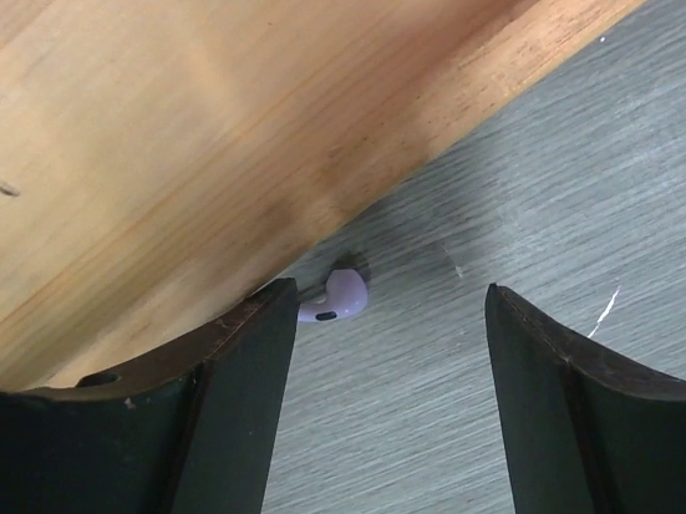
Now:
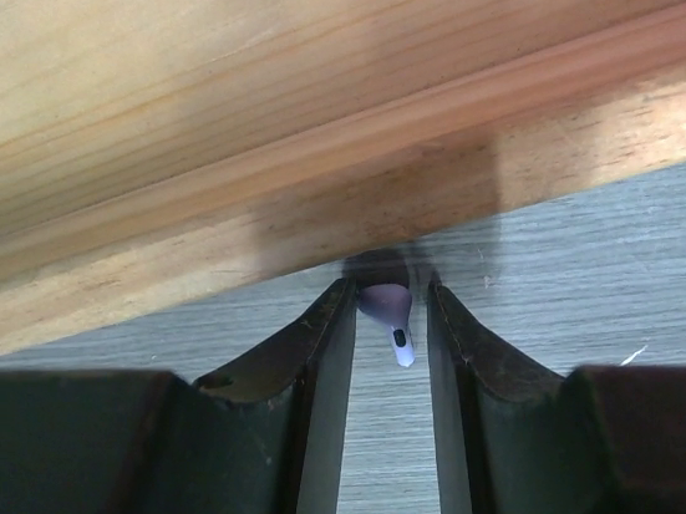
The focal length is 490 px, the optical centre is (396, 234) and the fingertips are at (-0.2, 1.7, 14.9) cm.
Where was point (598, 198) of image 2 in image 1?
[518, 171]
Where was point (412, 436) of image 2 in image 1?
[453, 439]
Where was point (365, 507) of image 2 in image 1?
out of view
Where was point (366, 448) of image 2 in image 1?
[417, 465]
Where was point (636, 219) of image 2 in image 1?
[557, 178]
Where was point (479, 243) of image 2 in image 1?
[440, 239]
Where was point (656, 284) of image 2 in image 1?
[601, 227]
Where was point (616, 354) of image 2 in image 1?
[597, 301]
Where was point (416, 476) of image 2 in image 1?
[472, 481]
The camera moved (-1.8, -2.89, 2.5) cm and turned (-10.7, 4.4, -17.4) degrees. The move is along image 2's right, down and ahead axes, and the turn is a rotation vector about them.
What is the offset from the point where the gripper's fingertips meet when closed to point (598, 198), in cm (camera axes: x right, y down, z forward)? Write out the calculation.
In image 1: (518, 171)
Lens distortion: small
Without the rotation = (518, 171) rotated by (10.7, -4.4, 17.4) degrees = (510, 113)
Shift in x = 510 − 598 = -88 px
Pixels from centre = 510 − 396 = 114 px
Depth = (focal length × move right − pixels from centre × move ahead) ÷ shift = (490 × (-1.8) − 114 × 2.5) ÷ (-88) = (-882 − 285) ÷ (-88) = -1167 ÷ (-88) = 13.3 cm
Right of the camera = (x − centre x) × depth ÷ focal length = (598 − 396) × 13.3 ÷ 490 = 5.5 cm
Down from the camera = (y − centre y) × depth ÷ focal length = (198 − 234) × 13.3 ÷ 490 = -1.0 cm
From the fingertips = (right, down, depth) − fingertips = (5.5, -1.0, 13.3) − (-0.2, 1.7, 14.9) = (5.7, -2.7, -1.6) cm
If I closed now, would that point be between the fingertips? no
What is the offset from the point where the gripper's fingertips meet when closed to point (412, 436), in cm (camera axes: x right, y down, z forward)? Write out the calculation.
In image 1: (453, 439)
Lens distortion: small
Without the rotation = (453, 439) rotated by (10.7, -4.4, 17.4) degrees = (367, 341)
Shift in y = 341 − 436 = -95 px
Pixels from centre = 341 − 234 = 107 px
Depth = (focal length × move down − pixels from centre × move ahead) ÷ shift = (490 × (-2.89) − 107 × 2.5) ÷ (-95) = (-1416.1 − 267.5) ÷ (-95) = -1683.6 ÷ (-95) = 17.7 cm
Right of the camera = (x − centre x) × depth ÷ focal length = (412 − 396) × 17.7 ÷ 490 = 0.6 cm
Down from the camera = (y − centre y) × depth ÷ focal length = (436 − 234) × 17.7 ÷ 490 = 7.3 cm
From the fingertips = (right, down, depth) − fingertips = (0.6, 7.3, 17.7) − (-0.2, 1.7, 14.9) = (0.8, 5.6, 2.8) cm
If I closed now, would that point be between the fingertips? no
